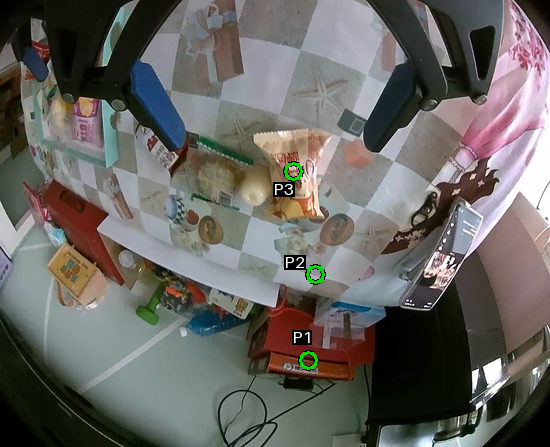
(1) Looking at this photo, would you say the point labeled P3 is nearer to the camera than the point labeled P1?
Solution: yes
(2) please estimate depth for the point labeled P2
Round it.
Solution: About 31 centimetres.
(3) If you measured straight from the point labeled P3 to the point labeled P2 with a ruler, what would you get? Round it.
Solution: Best guess: 19 centimetres.
